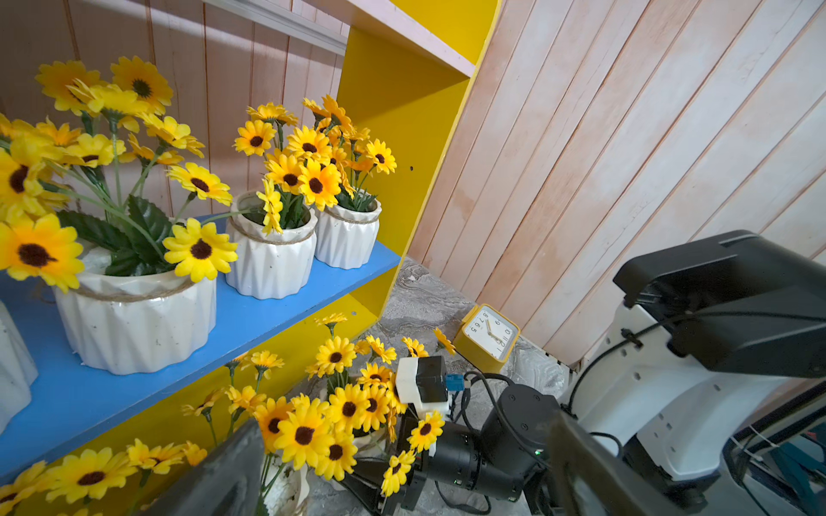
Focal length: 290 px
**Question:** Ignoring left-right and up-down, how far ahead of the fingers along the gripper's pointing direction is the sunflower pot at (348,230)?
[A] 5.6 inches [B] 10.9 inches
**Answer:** B

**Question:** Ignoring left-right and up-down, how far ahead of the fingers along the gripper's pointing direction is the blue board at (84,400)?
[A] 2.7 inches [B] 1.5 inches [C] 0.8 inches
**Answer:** A

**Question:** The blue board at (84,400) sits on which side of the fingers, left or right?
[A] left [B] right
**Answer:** A

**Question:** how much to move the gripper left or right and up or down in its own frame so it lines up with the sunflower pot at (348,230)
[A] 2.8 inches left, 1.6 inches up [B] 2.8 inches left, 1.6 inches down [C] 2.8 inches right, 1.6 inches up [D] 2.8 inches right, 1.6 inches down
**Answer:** B

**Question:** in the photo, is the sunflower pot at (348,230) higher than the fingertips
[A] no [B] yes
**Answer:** B

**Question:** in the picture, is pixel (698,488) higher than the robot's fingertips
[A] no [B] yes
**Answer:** A

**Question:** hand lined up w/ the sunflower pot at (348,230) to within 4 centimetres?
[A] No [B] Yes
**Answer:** A

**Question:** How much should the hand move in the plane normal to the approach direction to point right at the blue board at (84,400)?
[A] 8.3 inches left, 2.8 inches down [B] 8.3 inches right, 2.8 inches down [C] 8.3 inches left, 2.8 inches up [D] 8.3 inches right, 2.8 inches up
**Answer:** A

